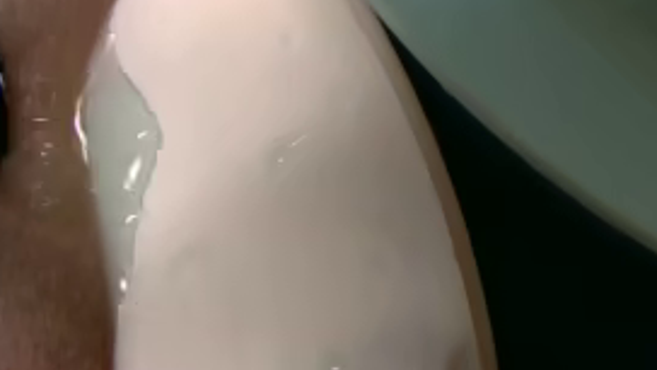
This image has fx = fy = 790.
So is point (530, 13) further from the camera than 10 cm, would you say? no
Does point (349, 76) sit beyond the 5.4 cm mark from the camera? yes
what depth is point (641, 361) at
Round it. 9 cm
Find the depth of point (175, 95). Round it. 11 cm
